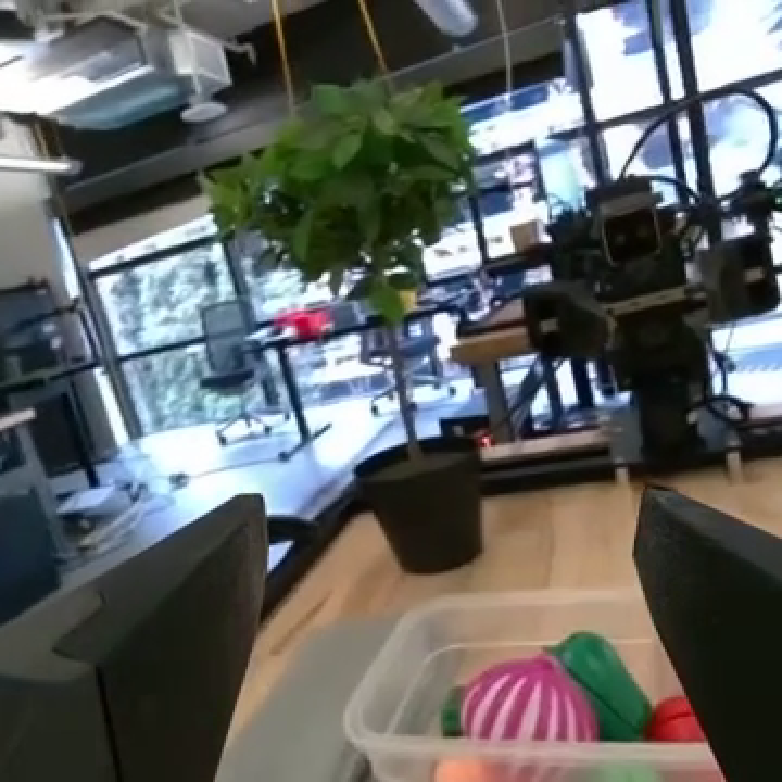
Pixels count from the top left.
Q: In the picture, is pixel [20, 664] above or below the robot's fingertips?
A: Below.
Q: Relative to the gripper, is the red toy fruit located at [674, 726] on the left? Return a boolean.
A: False
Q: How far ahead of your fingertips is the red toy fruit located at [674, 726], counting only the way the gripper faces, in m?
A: About 0.152 meters.
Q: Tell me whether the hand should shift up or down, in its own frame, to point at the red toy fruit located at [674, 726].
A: Down.
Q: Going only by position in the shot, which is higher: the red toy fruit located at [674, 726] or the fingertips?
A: The fingertips.
